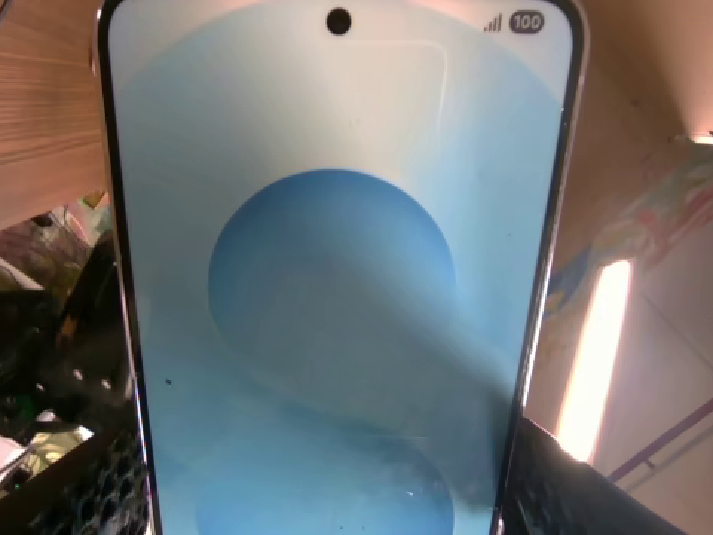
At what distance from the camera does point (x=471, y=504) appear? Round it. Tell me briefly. Point (x=471, y=504) sits 9 centimetres from the camera.
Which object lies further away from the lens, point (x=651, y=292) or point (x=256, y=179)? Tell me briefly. Of the two, point (x=651, y=292) and point (x=256, y=179), the farther is point (x=651, y=292).
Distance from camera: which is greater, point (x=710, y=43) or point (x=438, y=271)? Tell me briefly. Of point (x=710, y=43) and point (x=438, y=271), the one with the larger depth is point (x=710, y=43).
